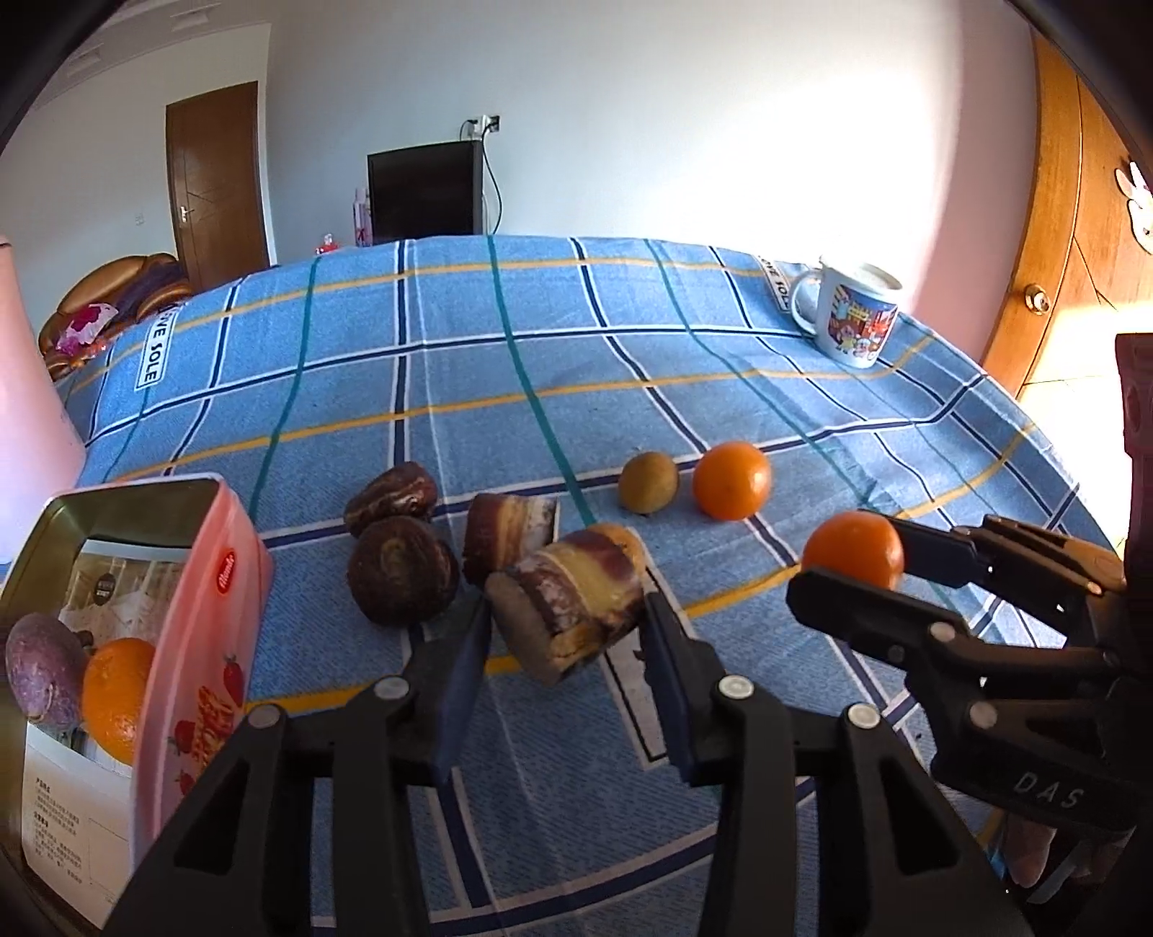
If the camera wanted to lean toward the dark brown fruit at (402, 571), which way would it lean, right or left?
left

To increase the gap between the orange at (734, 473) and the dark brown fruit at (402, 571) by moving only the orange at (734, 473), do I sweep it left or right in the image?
right

